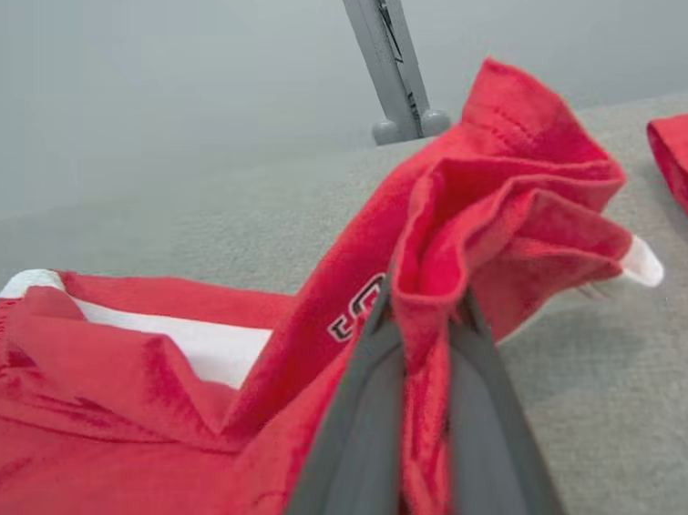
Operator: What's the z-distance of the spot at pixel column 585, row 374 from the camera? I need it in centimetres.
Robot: 14.3 centimetres
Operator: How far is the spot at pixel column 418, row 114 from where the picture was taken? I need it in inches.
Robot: 23.2 inches
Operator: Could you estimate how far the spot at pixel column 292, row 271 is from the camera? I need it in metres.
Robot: 0.243 metres
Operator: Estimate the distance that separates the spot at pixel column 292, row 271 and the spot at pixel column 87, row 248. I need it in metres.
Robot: 0.199 metres
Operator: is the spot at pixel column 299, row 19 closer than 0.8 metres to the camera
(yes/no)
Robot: yes
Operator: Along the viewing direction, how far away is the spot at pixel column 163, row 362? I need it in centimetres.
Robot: 17.8 centimetres
